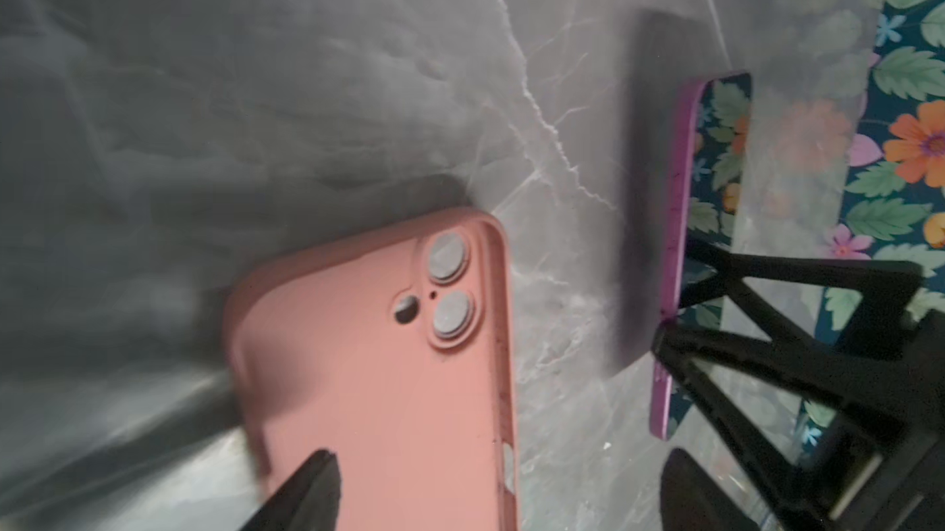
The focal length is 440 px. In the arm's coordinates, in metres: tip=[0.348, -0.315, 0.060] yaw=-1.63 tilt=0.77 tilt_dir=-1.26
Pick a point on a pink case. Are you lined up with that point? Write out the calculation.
Pink case: pixel (351, 381)
Spot straight below the gripper: (394, 389)
Gap right in the picture ≈ -0.012 m
Gap up in the picture ≈ 0.007 m
Picture right, in the arm's axes = (cos(yaw), sin(yaw)) = (cos(-1.63), sin(-1.63)) = (-0.059, -0.998)
Picture up, in the arm's axes = (-sin(yaw), cos(yaw)) = (0.998, -0.059)
Move = gap right × picture right + gap up × picture up = -0.012 × (-0.059, -0.998) + 0.007 × (0.998, -0.059) = (0.008, 0.012) m
Goal = tip + move = (0.348, -0.315) + (0.008, 0.012) = (0.356, -0.303) m
Length of the move = √(0.008² + 0.012²) = 0.014 m
Lined up (within 0.02 m)? 0.014 < 0.02, so yes
